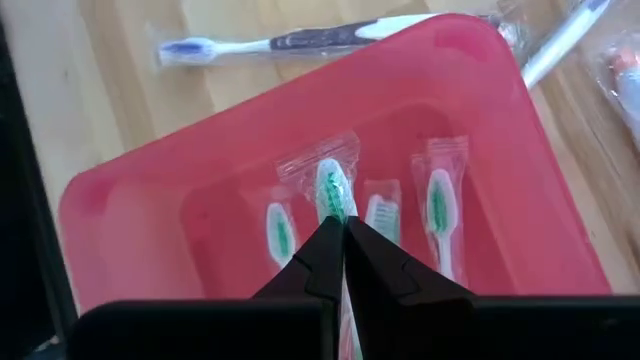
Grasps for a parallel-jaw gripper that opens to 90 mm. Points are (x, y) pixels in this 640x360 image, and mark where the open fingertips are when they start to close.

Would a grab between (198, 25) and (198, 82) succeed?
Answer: Yes

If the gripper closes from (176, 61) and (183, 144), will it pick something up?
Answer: No

